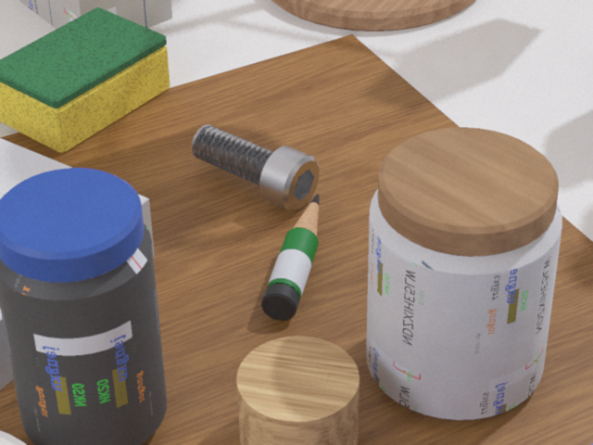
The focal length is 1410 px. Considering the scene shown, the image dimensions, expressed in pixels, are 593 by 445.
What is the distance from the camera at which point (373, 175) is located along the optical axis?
762 millimetres

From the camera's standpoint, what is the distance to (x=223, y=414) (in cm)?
62.1

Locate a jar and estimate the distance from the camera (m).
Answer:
(81, 310), 0.542 m

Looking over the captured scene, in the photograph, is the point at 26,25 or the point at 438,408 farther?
the point at 26,25

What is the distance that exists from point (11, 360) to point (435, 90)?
347 millimetres

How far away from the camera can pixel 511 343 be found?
0.587 m

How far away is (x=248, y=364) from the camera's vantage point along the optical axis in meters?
0.596

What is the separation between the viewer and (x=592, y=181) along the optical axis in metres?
0.757

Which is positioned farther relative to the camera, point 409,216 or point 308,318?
point 308,318

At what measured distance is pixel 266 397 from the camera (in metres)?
0.581

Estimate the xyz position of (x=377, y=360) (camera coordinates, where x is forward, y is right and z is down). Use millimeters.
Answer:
(618, 36, 60)

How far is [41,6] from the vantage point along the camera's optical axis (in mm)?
897

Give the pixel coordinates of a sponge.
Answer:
(82,78)

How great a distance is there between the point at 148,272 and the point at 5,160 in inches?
7.17

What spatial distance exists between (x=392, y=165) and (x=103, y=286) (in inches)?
5.15

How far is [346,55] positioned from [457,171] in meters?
0.296

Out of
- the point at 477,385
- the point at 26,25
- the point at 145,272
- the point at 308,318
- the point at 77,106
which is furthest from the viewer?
the point at 26,25

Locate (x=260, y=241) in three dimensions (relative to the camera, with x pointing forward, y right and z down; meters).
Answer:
(0.718, -0.018, 0.010)

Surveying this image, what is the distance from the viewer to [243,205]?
74.2 cm
